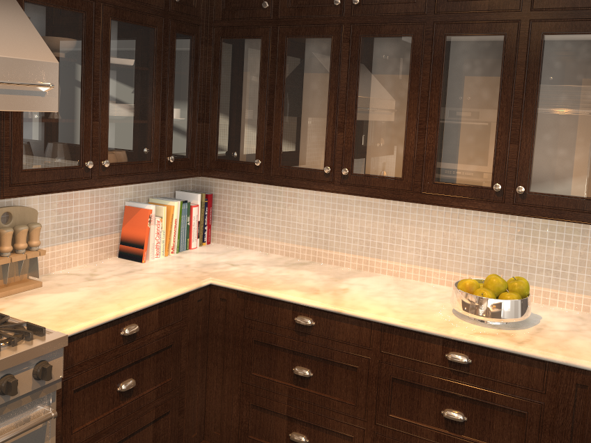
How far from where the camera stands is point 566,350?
229cm

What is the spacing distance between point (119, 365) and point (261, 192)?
52.2 inches

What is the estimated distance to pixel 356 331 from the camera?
2624mm

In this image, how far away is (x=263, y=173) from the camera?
3099 mm

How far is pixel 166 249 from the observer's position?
329 cm

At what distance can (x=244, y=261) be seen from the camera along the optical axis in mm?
3281

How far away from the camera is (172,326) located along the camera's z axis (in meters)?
2.76

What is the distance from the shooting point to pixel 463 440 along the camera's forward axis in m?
2.46

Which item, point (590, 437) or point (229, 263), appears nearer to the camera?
point (590, 437)

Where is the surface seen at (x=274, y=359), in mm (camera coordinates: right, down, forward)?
(-94, 621, 2850)

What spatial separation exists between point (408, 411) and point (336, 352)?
366 millimetres

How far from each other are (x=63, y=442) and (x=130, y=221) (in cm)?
119

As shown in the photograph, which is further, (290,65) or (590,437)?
(290,65)

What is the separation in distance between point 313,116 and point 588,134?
119 centimetres

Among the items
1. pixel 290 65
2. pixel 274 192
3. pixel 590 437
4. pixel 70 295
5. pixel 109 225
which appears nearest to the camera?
pixel 590 437

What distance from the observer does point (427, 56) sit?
262 cm

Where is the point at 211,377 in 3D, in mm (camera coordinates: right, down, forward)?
(-404, 745, 3020)

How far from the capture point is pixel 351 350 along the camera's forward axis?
8.68 ft

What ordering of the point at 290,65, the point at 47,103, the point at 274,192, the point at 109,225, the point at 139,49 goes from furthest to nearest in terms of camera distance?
the point at 274,192 > the point at 109,225 > the point at 290,65 > the point at 139,49 > the point at 47,103

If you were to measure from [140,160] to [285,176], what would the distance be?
704 mm

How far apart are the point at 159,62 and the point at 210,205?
0.99 m

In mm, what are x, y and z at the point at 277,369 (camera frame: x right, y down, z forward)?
(-81, 667, 2850)

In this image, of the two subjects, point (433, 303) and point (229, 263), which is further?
point (229, 263)
